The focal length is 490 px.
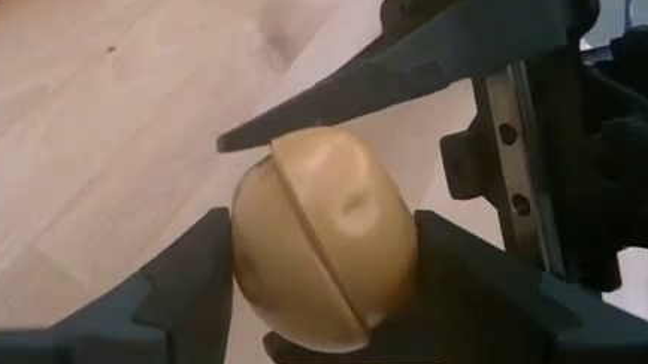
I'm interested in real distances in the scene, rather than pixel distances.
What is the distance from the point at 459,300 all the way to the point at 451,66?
7.0cm

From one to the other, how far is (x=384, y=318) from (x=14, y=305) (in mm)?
189

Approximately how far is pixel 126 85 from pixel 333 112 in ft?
0.606

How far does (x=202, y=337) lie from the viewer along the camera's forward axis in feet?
0.264

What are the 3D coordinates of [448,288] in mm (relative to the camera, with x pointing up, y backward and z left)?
(-17, -84, -20)

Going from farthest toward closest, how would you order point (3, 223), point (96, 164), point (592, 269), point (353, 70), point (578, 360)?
1. point (96, 164)
2. point (3, 223)
3. point (592, 269)
4. point (353, 70)
5. point (578, 360)

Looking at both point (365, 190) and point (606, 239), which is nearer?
point (365, 190)

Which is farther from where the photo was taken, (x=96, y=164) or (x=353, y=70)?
(x=96, y=164)

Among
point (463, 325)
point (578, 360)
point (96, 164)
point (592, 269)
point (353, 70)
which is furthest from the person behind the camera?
point (96, 164)

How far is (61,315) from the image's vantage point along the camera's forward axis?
0.216m

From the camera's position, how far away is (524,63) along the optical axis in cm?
14.2

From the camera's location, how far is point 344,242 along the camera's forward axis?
9.3 centimetres

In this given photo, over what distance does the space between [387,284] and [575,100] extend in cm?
8.4

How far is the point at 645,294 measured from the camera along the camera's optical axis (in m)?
0.511

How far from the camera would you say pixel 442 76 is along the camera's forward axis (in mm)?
130

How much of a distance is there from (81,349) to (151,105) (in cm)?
25.4

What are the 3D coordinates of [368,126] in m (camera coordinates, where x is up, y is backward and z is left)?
(0.043, -0.371, -0.032)

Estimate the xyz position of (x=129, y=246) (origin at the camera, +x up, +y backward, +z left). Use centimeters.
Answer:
(-3.4, -24.1, 10.1)

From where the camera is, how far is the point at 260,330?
10.54 inches

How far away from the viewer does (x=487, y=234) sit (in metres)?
0.405

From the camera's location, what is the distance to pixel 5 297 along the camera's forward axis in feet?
0.676

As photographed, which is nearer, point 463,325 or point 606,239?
point 463,325

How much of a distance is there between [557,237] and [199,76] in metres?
0.223
